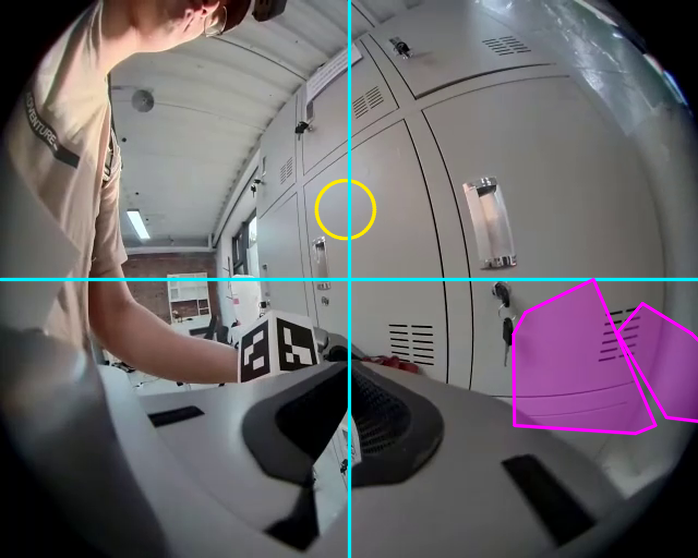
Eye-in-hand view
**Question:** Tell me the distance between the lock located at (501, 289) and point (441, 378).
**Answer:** About 5.6 in.

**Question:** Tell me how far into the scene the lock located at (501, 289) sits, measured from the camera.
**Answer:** About 5.6 in.

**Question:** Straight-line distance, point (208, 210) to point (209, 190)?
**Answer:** About 27.2 in.

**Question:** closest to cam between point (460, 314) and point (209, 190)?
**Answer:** Point (460, 314).

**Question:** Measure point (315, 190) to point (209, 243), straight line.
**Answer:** About 176.0 in.

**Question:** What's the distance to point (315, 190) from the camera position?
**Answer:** About 13.1 in.

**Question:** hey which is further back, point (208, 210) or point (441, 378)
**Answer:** Point (208, 210).

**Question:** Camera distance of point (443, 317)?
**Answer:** About 7.6 in.

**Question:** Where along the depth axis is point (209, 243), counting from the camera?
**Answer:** About 128.2 in.

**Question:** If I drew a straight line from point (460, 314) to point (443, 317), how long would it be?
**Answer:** About 0.9 in.

